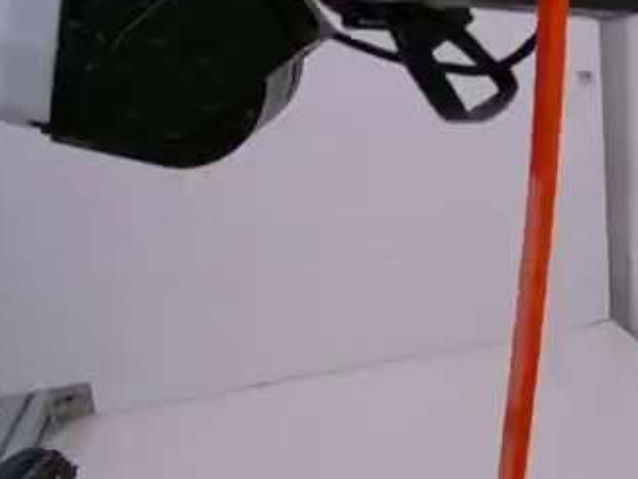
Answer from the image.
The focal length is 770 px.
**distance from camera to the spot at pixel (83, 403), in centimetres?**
88.8 centimetres

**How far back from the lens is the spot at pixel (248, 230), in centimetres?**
85.4 centimetres

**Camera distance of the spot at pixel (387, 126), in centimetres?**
83.8 centimetres

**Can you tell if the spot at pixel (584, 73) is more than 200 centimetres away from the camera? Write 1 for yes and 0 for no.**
0

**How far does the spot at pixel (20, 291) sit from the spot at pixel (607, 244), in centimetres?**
67.3 centimetres

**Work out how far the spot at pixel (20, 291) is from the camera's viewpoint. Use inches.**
33.5 inches

